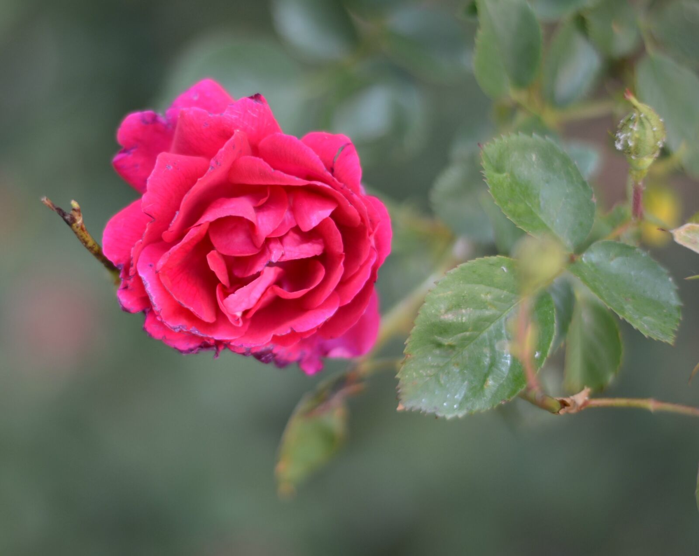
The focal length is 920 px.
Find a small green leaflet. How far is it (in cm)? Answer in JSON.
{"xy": [470, 341], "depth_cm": 19.1}
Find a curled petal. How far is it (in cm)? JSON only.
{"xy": [209, 186], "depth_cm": 18.1}
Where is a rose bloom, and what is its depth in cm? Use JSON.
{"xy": [245, 233], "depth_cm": 18.6}
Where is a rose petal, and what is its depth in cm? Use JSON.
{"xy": [174, 308], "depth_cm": 18.1}
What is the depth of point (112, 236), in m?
0.183
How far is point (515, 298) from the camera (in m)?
0.193
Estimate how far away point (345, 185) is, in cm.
18.4
